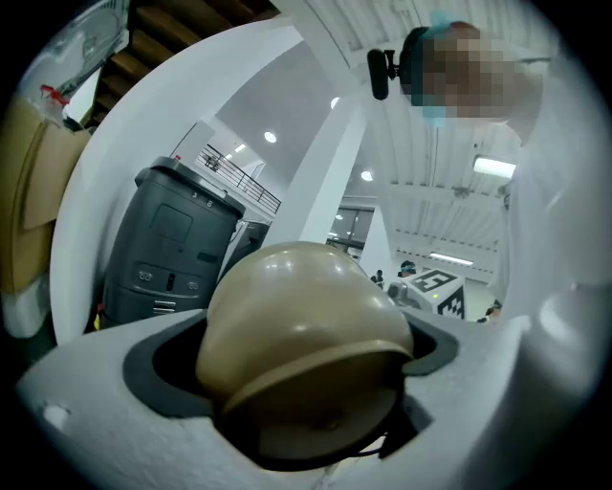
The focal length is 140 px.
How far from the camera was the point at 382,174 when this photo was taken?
1.93 meters

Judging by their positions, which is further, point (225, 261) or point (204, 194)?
point (225, 261)

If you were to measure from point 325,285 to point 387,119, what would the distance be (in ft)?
6.24

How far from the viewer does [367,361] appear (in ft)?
0.18

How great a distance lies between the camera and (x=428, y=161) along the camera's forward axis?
1342mm

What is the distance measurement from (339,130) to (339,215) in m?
5.22

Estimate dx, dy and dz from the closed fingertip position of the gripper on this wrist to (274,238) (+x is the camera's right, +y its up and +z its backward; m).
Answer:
(-0.165, 0.073, -0.591)

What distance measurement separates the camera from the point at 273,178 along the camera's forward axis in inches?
206.66

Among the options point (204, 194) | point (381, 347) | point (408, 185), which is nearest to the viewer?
point (381, 347)

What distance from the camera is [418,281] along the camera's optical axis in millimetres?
162

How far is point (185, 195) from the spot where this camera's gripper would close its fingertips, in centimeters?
69.5

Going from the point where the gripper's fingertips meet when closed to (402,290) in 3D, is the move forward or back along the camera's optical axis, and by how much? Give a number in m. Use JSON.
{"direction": "forward", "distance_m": 0.059}

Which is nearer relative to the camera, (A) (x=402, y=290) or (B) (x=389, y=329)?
(B) (x=389, y=329)

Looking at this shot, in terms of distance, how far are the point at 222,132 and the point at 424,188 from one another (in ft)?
18.09

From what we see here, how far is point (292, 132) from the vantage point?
3555mm

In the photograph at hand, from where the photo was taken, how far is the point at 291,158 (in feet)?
14.76

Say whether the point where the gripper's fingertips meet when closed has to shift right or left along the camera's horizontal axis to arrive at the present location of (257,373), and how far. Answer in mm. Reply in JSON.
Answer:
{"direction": "left", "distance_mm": 30}

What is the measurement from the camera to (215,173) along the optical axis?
3.96m

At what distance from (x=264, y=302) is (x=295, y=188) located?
0.77 meters

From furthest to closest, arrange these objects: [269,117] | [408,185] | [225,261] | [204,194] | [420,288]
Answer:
[269,117] > [408,185] > [225,261] > [204,194] > [420,288]

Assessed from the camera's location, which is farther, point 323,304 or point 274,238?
point 274,238

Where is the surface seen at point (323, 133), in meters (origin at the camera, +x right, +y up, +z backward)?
(0.114, 0.734, -0.831)

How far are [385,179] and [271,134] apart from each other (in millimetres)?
3801

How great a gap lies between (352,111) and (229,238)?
116.7 cm

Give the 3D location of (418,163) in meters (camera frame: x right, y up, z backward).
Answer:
(1.447, 1.033, -1.454)

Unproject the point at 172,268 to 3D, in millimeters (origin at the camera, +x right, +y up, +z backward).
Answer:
(-595, -115, -500)

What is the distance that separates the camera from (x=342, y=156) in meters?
0.74
